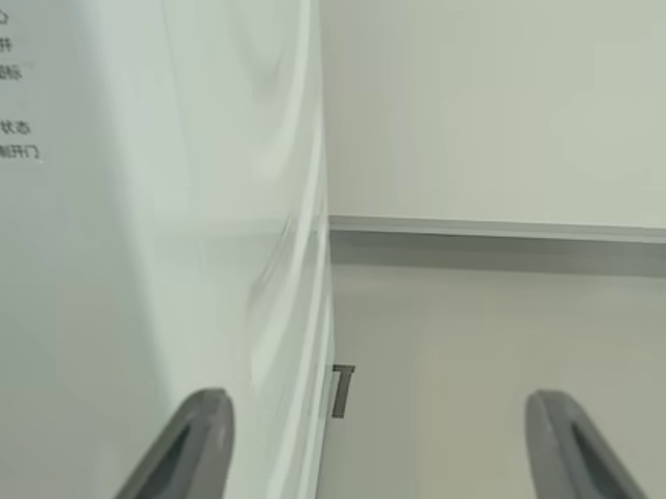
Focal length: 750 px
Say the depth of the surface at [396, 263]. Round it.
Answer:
Around 93cm.
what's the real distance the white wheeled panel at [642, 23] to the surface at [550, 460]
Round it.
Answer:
Straight line: 74cm.
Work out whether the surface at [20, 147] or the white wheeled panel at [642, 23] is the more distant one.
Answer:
The white wheeled panel at [642, 23] is farther.
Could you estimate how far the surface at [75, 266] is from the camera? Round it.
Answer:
20cm, roughly.
